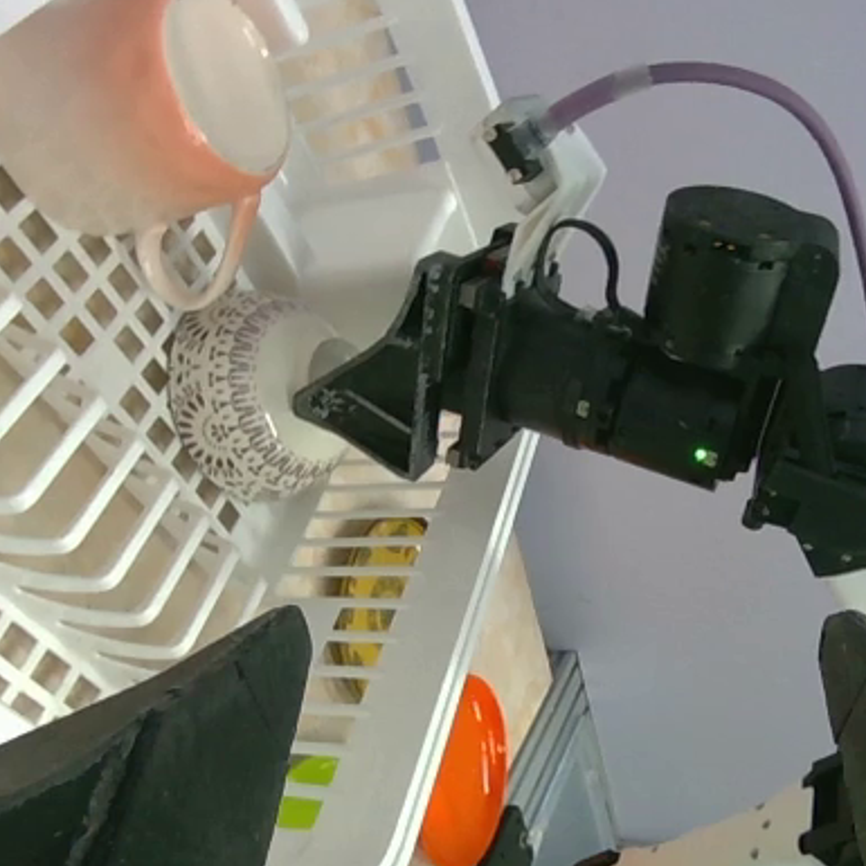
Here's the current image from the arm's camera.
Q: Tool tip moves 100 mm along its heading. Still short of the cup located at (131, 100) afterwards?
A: yes
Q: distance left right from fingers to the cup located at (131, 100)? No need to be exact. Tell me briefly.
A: Just about 162 mm left.
